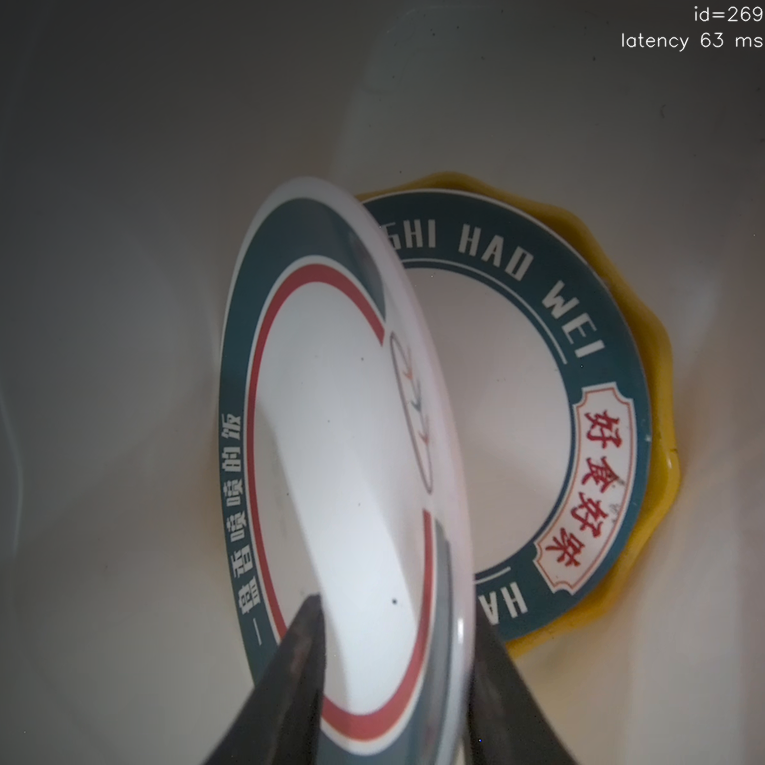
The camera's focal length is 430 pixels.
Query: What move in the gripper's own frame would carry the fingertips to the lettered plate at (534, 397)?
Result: right 6.0 cm, up 0.3 cm, forward 8.6 cm
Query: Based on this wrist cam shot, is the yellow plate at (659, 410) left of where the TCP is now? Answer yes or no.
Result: no
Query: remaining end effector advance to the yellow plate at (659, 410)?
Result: 6.9 cm
